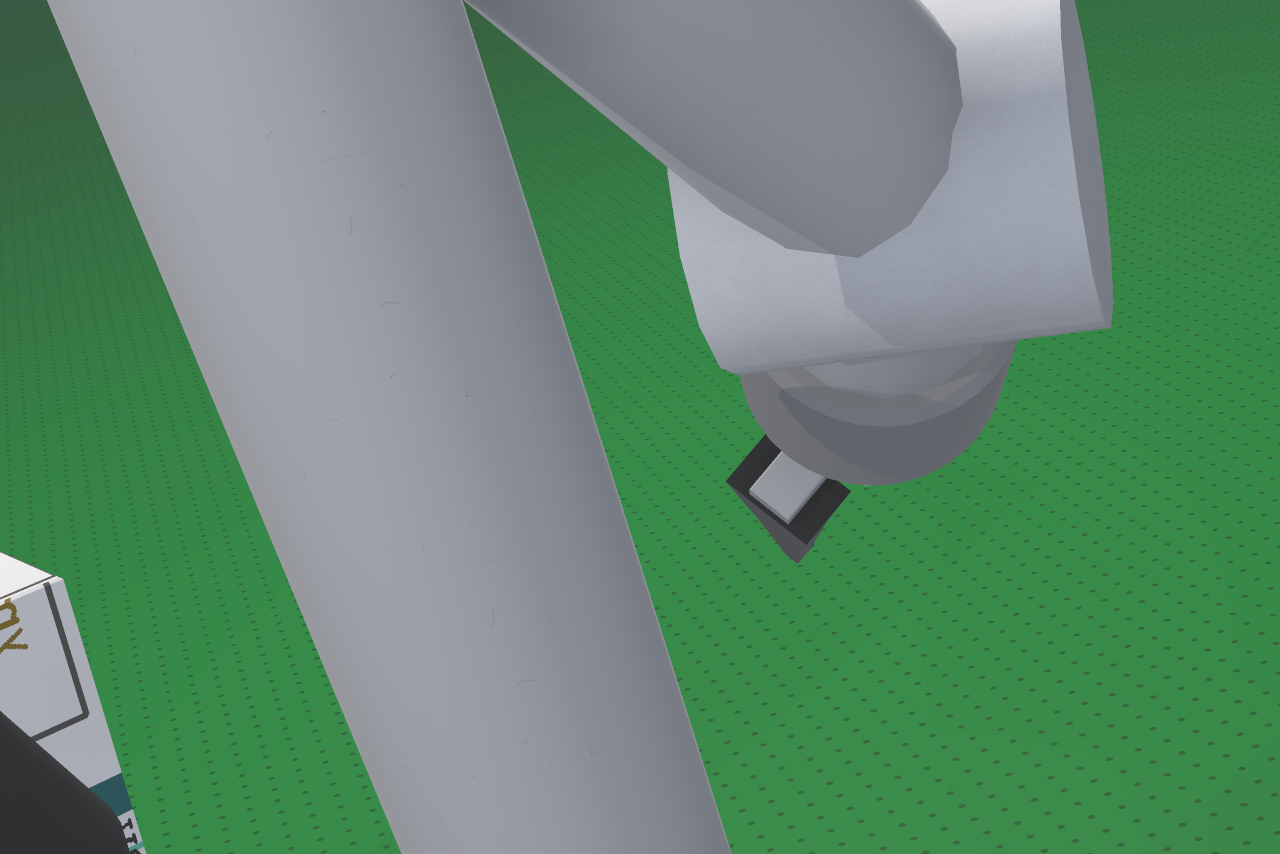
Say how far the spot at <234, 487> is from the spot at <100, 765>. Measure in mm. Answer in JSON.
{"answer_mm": 717}
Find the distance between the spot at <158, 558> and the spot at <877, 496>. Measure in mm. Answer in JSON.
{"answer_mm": 400}
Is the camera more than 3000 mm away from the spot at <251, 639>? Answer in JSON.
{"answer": false}
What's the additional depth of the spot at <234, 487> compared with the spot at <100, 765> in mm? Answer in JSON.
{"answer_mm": 710}
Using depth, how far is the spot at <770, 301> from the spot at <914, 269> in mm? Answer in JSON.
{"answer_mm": 32}
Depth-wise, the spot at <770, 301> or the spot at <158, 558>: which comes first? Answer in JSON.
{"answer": "spot at <770, 301>"}
